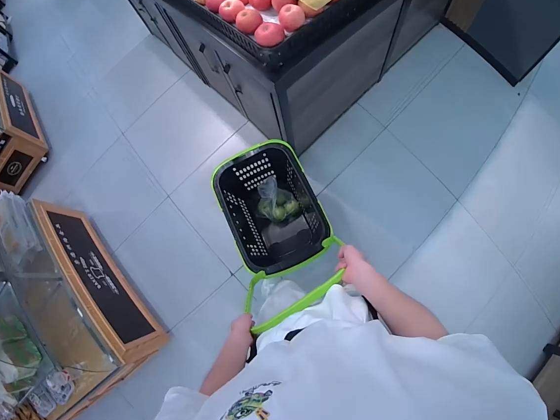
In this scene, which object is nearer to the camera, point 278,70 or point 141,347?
point 278,70

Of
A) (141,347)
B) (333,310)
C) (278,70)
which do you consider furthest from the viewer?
(141,347)

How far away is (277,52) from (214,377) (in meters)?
0.801

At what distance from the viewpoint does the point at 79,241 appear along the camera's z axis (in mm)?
2187

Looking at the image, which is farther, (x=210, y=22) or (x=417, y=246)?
(x=417, y=246)

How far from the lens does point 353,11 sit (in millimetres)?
837

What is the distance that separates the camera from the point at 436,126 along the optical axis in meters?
1.559

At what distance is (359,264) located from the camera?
65.9 cm

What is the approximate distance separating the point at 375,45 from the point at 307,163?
0.776 metres

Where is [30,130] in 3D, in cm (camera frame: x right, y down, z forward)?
(-187.9, -55.8, 167.1)

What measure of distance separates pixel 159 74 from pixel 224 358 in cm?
184.0

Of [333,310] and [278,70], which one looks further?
[278,70]

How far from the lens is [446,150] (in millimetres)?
1550

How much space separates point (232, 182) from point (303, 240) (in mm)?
479

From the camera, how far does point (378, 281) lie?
594mm

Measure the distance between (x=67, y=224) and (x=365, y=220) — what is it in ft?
7.353

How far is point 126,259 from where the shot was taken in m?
1.636

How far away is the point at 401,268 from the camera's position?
161.3cm

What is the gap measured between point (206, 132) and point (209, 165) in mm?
212

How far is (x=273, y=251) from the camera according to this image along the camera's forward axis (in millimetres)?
1515

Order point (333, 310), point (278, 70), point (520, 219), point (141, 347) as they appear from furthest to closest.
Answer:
point (520, 219) > point (141, 347) > point (278, 70) > point (333, 310)

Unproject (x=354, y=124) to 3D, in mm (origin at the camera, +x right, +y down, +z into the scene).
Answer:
(426, -482, 1663)

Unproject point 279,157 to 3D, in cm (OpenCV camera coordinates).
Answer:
(-0.2, -23.5, 135.0)
